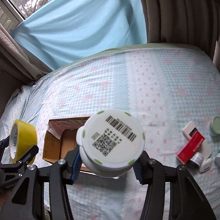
Between the surface at 87,55 and the bed @ 164,81, which is nearer the lens? Return JSON. -> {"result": "bed @ 164,81"}
Is the surface at 105,152 less than 4.9 cm away from where the picture was taken? Return JSON. -> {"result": false}
Give the depth of the surface at 113,76 relative to the camera. (Unit: cm) Return JSON. -> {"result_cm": 48.2}
Report the depth value at the surface at 96,62. (Unit: cm) Return JSON. -> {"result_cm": 58.5}
Estimate the distance from the camera to the surface at 150,84. (Unit: cm) Return JSON. -> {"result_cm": 39.5}
Give me the depth of the surface at 45,139. (Unit: cm) Return JSON. -> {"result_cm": 34.2}
